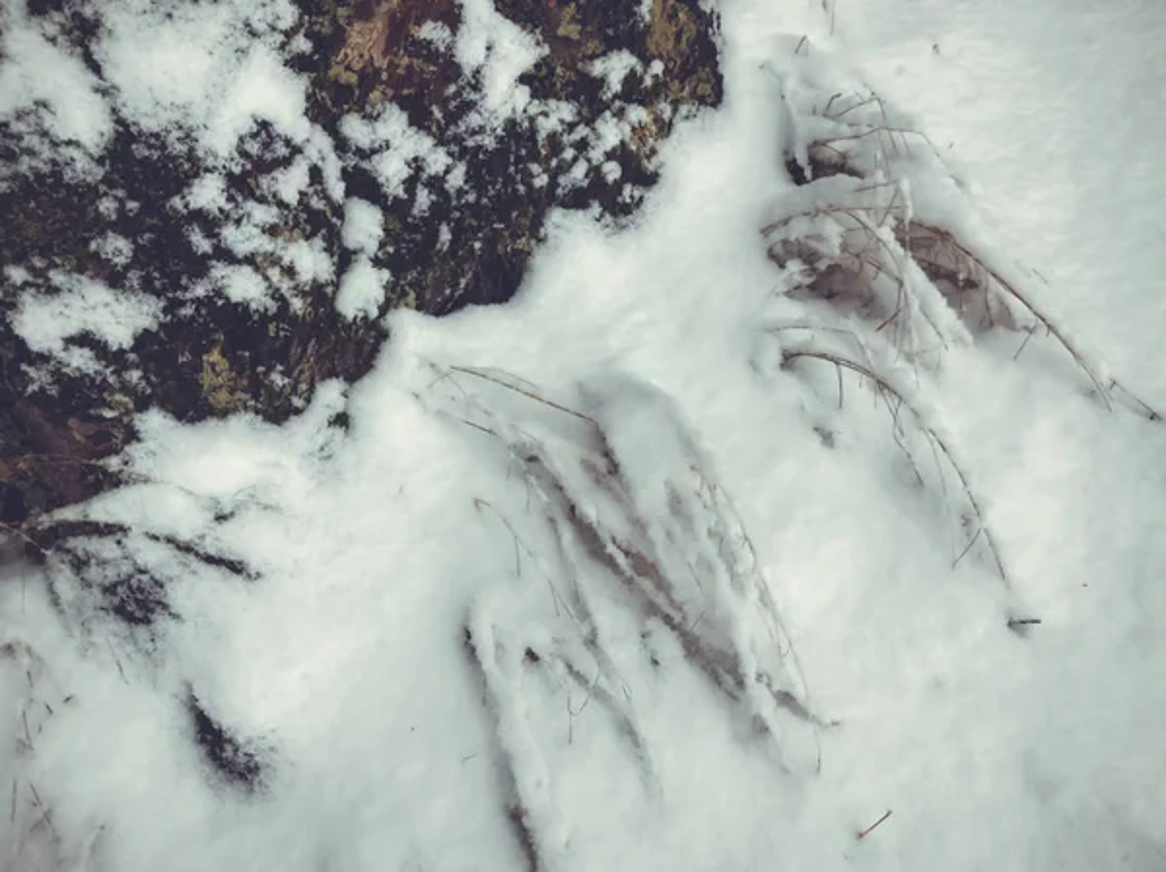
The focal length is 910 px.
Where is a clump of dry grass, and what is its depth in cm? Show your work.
Pixel: (898, 272)
Edge pixels: (786, 78), (1030, 622)
Size in the image = √((1030 − 786)² + (622 − 78)²) = 596 px
Actual size ≈ 56.2 cm
Distance from the camera = focal length × actual size / size in the image = 910 × 56.2 / 596 = 85.8 cm
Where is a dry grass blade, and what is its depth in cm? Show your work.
Pixel: (1038, 315)
Edge pixels: (914, 220), (1159, 420)
Size in the image = √((1159 − 914)² + (420 − 220)²) = 316 px
Actual size ≈ 29.4 cm
Distance from the camera = focal length × actual size / size in the image = 910 × 29.4 / 316 = 84.7 cm
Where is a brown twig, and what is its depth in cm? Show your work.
Pixel: (927, 432)
Edge pixels: (807, 350), (1011, 585)
Size in the image = √((1011 − 807)² + (585 − 350)²) = 311 px
Actual size ≈ 27.0 cm
Distance from the camera = focal length × actual size / size in the image = 910 × 27.0 / 311 = 79.0 cm
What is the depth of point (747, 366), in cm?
83.2
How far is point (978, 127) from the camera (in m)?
1.01
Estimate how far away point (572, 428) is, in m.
0.79
